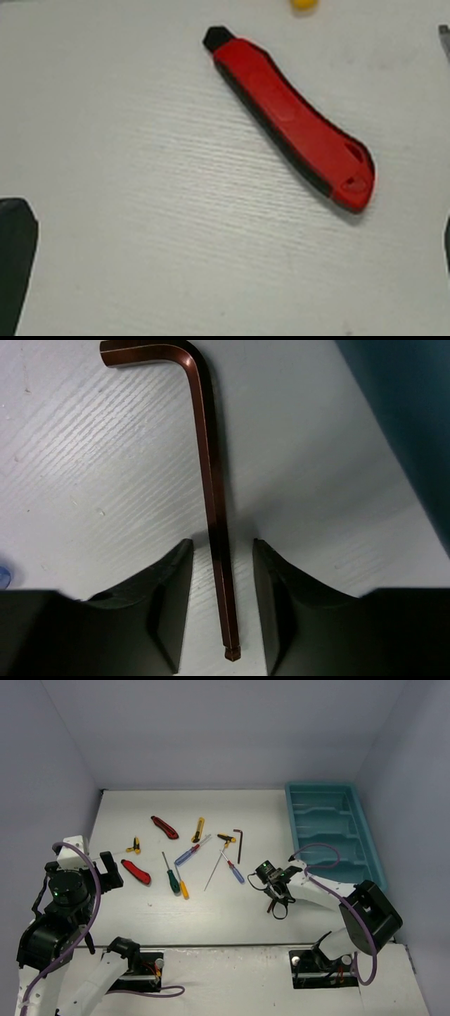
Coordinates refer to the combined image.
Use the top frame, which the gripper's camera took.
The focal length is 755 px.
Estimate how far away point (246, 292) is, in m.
0.451
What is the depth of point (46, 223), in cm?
46.6
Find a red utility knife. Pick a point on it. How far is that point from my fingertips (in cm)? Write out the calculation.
Where the fingertips would meet: at (239, 217), depth: about 14.9 cm
Red utility knife: at (295, 119), depth: about 47.0 cm
Ahead = object depth - fingertip depth = 47.0 - 14.9 = 32.1 cm
Right of the fingertips: about 2.3 cm
Down from the fingertips: about -2.4 cm
Distance = sqrt(ahead^2 + right^2 + down^2) = sqrt(32.1^2 + 2.3^2 + (-2.4)^2) = 32.3 cm
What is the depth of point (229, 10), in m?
0.521
